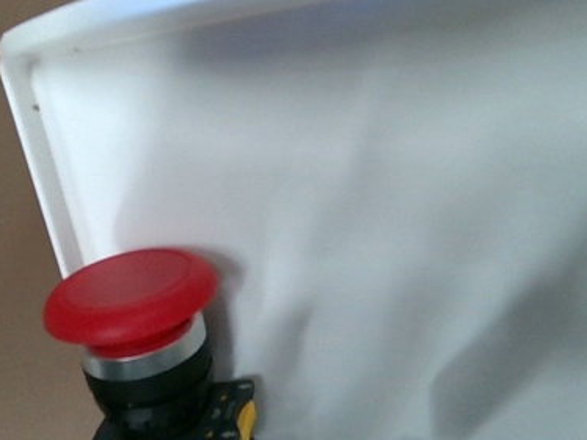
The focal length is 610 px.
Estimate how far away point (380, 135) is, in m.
0.137
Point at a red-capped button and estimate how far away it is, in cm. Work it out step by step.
Pixel: (129, 302)
Endpoints: (46, 325), (215, 283)
Span in pixels = sqrt((215 - 46)^2 + (325 - 283)^2) = 174 px
Physical span ≈ 3.8 cm
Depth = focal length * physical span / span in pixels = 610 * 3.8 / 174 = 13.3 cm
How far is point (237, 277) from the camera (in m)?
0.155
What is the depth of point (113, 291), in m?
0.137
